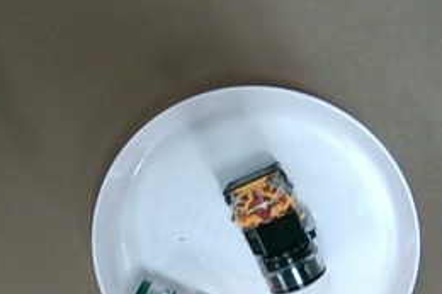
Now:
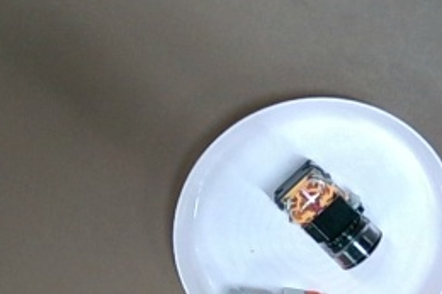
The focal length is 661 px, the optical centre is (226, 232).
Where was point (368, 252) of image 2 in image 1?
[303, 283]
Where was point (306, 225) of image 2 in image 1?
[248, 230]
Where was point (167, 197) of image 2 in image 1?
[109, 147]
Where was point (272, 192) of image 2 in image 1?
[225, 183]
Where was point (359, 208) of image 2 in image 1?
[311, 232]
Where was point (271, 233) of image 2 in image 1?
[208, 226]
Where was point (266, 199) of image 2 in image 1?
[215, 187]
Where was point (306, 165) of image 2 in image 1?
[271, 166]
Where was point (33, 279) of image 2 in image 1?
out of view
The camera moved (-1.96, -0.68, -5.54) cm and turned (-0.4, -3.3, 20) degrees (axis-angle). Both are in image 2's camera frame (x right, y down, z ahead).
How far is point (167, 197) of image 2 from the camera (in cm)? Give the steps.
In image 1: (109, 147)
Lens distortion: small
Corrected for the turn = (109, 147) rotated by (0.4, 3.3, -20) degrees = (125, 181)
Disparity in x = 125 − 167 = -42 px
Pixels from centre = 125 − 226 = -101 px
Depth = (focal length × move right − pixels from centre × move ahead) / disparity = (661 × (-1.96) − (-101) × (-5.54)) / (-42) = (-1295.56 − 559.54) / (-42) = -1855.1 / (-42) = 44.2 cm
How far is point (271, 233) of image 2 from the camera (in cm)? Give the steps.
In image 1: (208, 226)
Lens distortion: small
Corrected for the turn = (208, 226) rotated by (0.4, 3.3, -20) degrees = (244, 221)
Disparity in x = 244 − 271 = -27 px
Pixels from centre = 244 − 226 = 18 px
Depth = (focal length × move right − pixels from centre × move ahead) / disparity = (661 × (-1.96) − 18 × (-5.54)) / (-27) = (-1295.56 − (-99.72)) / (-27) = -1195.84 / (-27) = 44.3 cm
